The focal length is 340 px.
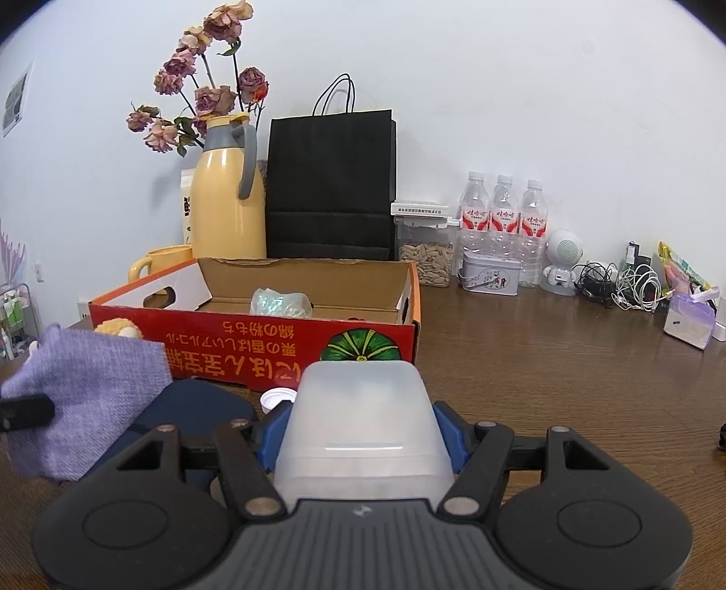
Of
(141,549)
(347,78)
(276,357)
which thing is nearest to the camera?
(141,549)

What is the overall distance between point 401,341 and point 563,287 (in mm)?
561

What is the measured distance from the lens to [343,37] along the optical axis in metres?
0.552

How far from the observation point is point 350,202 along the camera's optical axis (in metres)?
0.593

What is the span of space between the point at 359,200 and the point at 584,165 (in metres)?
0.511

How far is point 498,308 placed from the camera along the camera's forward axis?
0.503 meters

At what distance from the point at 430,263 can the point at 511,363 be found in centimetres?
30.2

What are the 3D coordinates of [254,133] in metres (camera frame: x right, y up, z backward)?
(-0.171, 0.305, -0.445)

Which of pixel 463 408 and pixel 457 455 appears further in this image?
pixel 463 408

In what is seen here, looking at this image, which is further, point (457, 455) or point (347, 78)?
point (347, 78)

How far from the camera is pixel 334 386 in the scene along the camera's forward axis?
11.8 centimetres

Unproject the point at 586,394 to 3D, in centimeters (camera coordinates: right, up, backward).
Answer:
(21.5, -6.4, -27.0)

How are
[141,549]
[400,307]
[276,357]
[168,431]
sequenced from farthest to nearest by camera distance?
[400,307] → [276,357] → [168,431] → [141,549]

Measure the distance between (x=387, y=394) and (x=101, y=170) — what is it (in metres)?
1.226

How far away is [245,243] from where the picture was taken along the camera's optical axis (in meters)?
0.534

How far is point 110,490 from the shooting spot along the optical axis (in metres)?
0.049

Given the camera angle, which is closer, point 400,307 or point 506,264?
point 400,307

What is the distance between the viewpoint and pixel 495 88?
54.5cm

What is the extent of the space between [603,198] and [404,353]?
688 mm

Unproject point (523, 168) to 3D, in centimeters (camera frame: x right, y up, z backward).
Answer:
(33.9, 33.8, -60.0)

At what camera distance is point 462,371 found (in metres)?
0.317

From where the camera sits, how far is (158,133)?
0.479 metres

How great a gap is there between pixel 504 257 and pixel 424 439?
584 millimetres
